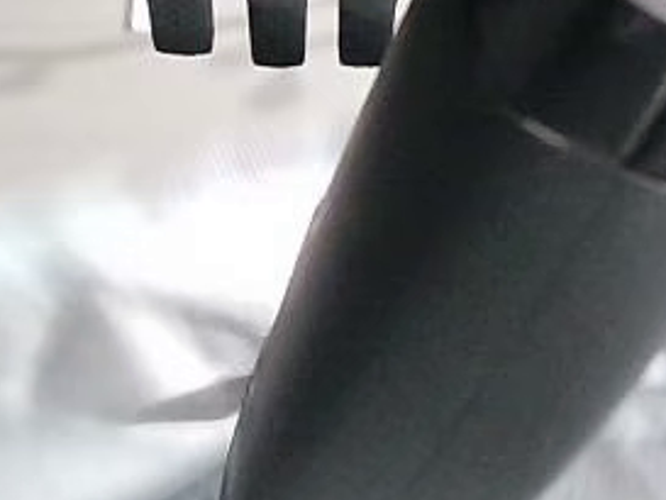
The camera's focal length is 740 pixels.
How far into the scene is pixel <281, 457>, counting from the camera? ~104 millimeters
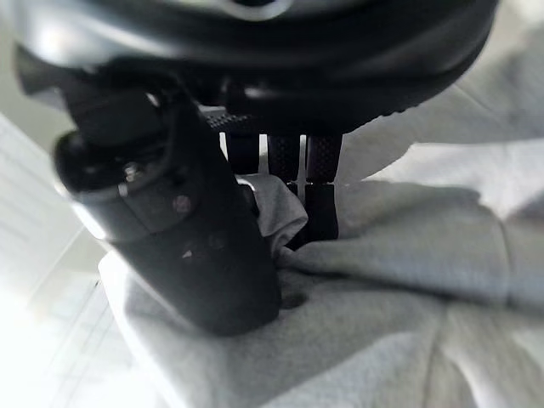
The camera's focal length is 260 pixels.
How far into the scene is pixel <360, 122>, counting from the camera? ~76 millimeters
